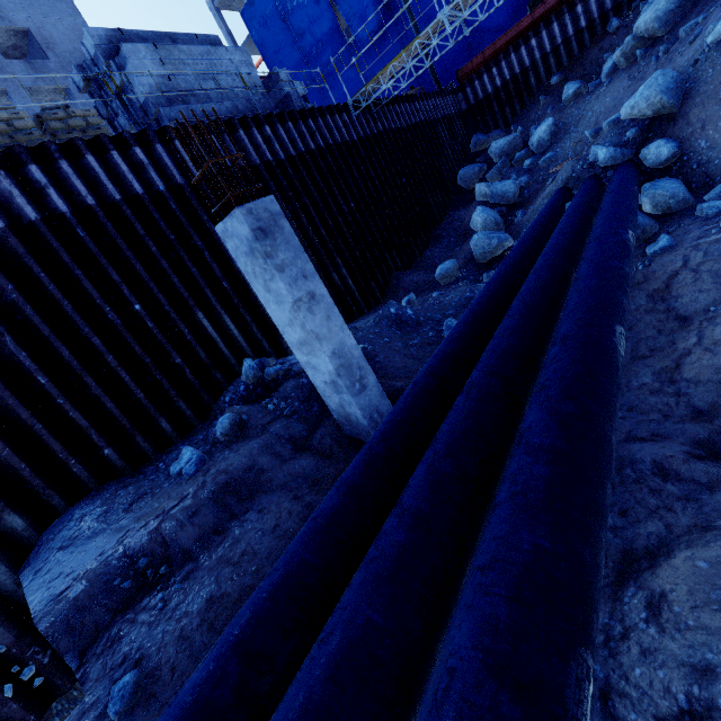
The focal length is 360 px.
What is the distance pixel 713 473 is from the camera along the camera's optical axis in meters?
4.02

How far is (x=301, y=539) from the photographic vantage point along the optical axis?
3.03m

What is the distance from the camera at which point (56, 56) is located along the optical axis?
2752 cm

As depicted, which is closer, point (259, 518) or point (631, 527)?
point (631, 527)

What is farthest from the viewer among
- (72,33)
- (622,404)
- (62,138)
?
(72,33)

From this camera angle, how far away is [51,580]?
487 centimetres

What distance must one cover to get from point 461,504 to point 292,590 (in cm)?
141

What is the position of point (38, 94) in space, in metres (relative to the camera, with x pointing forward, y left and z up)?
(27.75, 24.76, 20.51)

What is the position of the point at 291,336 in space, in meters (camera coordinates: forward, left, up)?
(4.98, 0.96, 0.33)

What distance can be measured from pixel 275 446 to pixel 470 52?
29.8 metres

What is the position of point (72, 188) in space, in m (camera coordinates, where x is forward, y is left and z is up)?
(6.88, 5.49, 3.28)

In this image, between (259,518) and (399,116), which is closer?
(259,518)

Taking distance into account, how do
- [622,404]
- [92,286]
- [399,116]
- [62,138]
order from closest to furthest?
[622,404] < [92,286] < [62,138] < [399,116]

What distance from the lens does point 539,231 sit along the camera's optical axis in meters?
8.36

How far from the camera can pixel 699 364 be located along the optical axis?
518 centimetres

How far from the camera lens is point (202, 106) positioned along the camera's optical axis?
9.73 metres

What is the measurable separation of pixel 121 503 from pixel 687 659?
7074 mm

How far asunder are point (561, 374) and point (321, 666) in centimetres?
283

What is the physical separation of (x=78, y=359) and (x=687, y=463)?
30.4 feet

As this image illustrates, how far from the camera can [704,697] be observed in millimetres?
2375

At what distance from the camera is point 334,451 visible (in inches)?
219

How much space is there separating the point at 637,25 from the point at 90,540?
2146 centimetres

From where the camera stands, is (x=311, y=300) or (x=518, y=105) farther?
(x=518, y=105)
